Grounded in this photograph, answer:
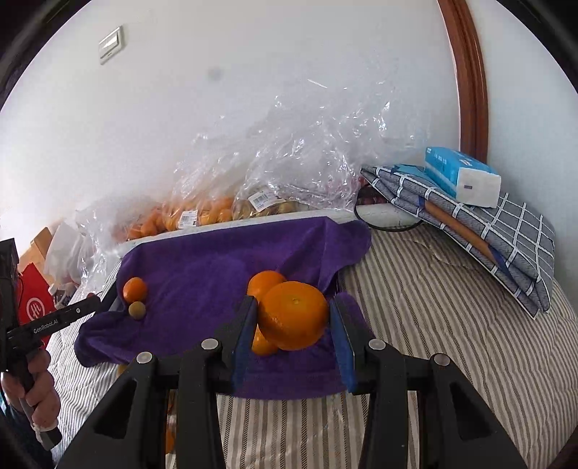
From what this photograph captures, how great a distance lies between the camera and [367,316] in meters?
0.200

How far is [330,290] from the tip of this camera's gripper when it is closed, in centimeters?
8.3

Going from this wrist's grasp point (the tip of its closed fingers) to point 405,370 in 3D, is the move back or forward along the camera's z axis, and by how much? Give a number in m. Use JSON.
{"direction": "back", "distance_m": 0.069}

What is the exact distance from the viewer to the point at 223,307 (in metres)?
0.234

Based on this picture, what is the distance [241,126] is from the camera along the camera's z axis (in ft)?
1.232

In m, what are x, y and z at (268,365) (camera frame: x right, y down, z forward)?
(-0.021, 0.103, 0.171)

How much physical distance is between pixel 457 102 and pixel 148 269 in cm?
72.4

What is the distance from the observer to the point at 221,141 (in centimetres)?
38.6

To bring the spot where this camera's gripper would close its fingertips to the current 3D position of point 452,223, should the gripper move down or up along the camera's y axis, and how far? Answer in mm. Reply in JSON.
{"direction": "up", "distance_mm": 63}

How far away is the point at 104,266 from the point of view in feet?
1.057

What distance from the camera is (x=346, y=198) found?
0.282 metres

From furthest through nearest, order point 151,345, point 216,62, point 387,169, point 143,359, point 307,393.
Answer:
point 216,62 > point 387,169 > point 151,345 > point 307,393 > point 143,359

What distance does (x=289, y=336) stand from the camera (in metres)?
0.102

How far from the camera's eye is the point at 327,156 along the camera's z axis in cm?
29.7

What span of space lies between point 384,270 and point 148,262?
35.7 cm

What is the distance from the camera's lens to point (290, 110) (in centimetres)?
29.3

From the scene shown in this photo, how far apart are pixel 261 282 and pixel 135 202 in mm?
405

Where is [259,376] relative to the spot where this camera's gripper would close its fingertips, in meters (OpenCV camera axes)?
(-0.025, 0.056, 0.007)

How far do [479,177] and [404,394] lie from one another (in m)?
0.322

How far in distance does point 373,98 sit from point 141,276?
0.533 metres

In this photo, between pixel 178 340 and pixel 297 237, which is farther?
pixel 297 237

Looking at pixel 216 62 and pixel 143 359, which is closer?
pixel 143 359

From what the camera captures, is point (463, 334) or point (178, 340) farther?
point (178, 340)

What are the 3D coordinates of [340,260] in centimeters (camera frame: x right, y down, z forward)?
(4.7, 1.5, 21.9)

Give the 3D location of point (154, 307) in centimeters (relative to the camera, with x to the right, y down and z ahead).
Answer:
(-18.8, 8.3, 24.9)

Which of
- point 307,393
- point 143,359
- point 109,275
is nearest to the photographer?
point 143,359

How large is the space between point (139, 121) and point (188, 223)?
0.939 ft
